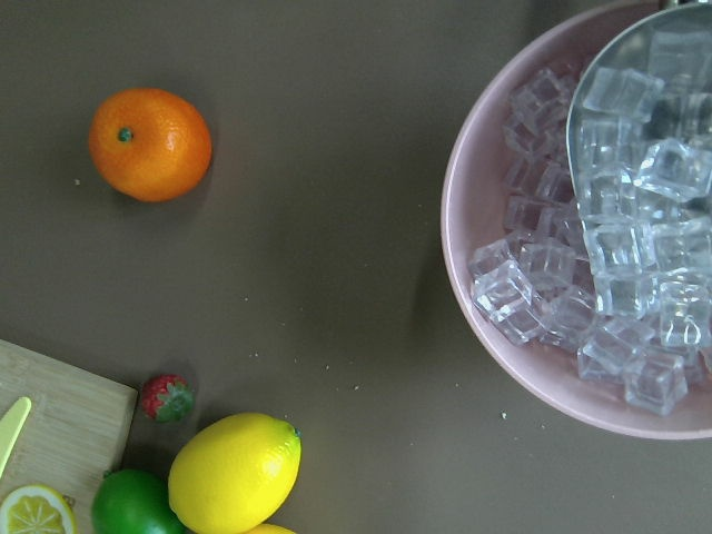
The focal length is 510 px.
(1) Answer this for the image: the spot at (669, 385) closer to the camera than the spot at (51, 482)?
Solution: Yes.
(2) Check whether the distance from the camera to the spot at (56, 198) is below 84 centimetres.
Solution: Yes.
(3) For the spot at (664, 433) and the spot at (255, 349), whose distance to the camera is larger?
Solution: The spot at (255, 349).
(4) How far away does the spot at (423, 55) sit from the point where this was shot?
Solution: 34 centimetres.
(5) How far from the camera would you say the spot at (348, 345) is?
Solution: 35 centimetres.
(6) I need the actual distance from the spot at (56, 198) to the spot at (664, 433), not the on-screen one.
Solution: 41 centimetres.
